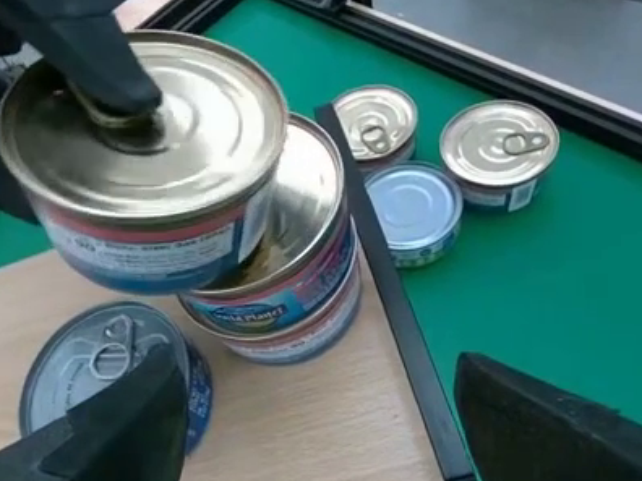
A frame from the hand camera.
In order to be centred horizontally, the top lid at (198,99) would have to be shifted to the right.
In the frame, the top lid at (198,99) relative to the blue-and-red labelled can at (295,287) is on the left.
the on-screen vertical direction for getting the top lid at (198,99) to the blue-and-red labelled can at (295,287) is down
